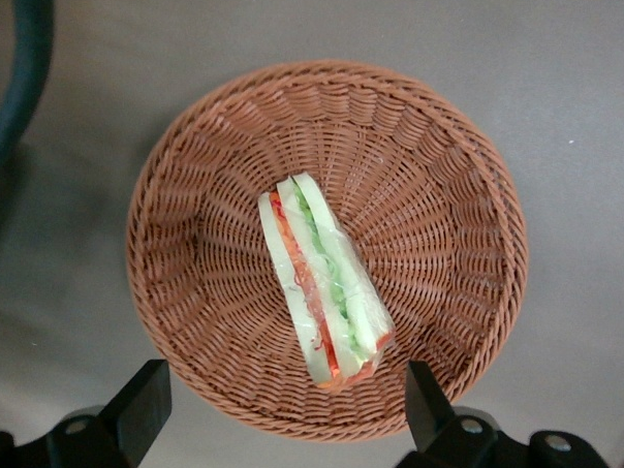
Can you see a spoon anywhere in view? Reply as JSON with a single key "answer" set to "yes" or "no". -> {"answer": "no"}
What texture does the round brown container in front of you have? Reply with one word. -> Woven
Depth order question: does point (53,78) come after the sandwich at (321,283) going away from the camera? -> Yes.
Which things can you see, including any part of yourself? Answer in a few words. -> Basket, sandwich, dark green curved object, your black gripper fingers
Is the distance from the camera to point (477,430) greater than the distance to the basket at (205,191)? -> No.
